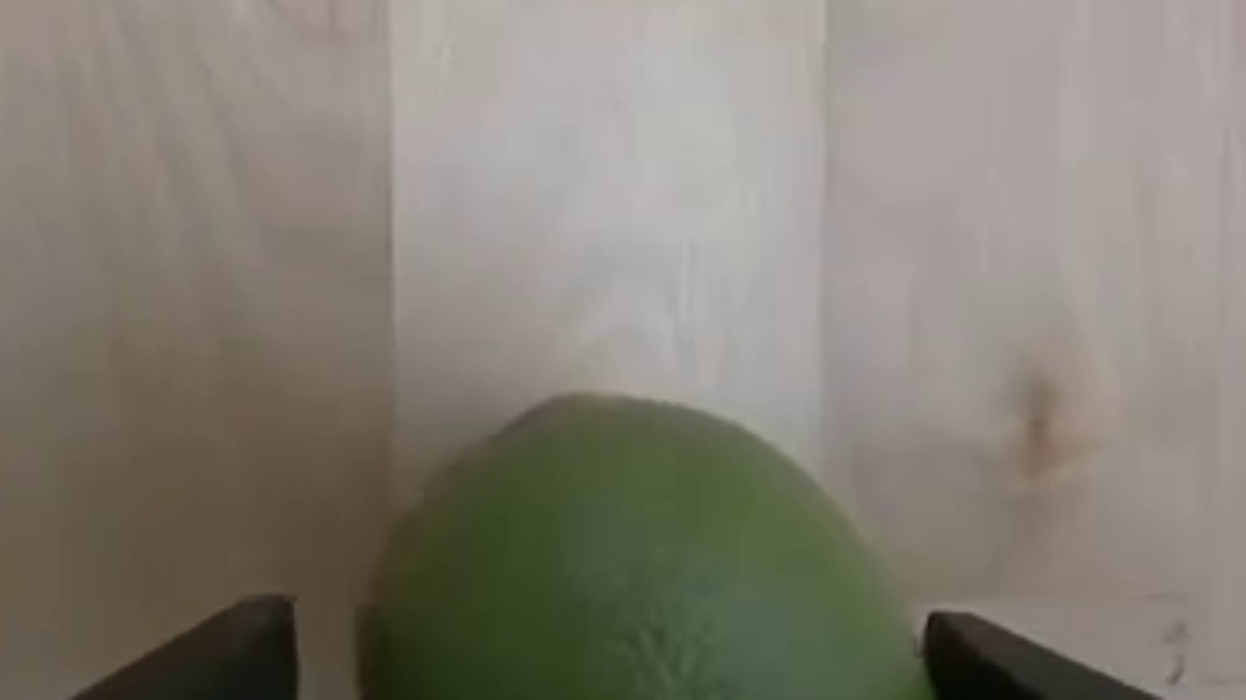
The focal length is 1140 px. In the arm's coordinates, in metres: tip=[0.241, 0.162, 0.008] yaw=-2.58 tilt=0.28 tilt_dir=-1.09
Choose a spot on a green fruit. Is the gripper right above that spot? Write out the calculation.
Green fruit: at (642, 680)
Where the gripper would land: (625, 650)
Offset right in the picture: about -0.002 m
Offset up in the picture: about 0.004 m
Picture right, in the arm's axes = (cos(yaw), sin(yaw)) = (cos(-2.58), sin(-2.58)) = (-0.846, -0.533)
Picture up, in the arm's axes = (-sin(yaw), cos(yaw)) = (0.533, -0.846)
Move = offset right * picture right + offset up * picture up = -0.002 * (-0.846, -0.533) + 0.004 * (0.533, -0.846) = (0.004, -0.002) m
Goal = tip + move = (0.241, 0.162) + (0.004, -0.002) = (0.245, 0.160) m
Distance to move = sqrt(0.004^2 + (-0.002)^2) = 0.004 m
Lined up (within 0.02 m)? 0.004 < 0.02, so yes
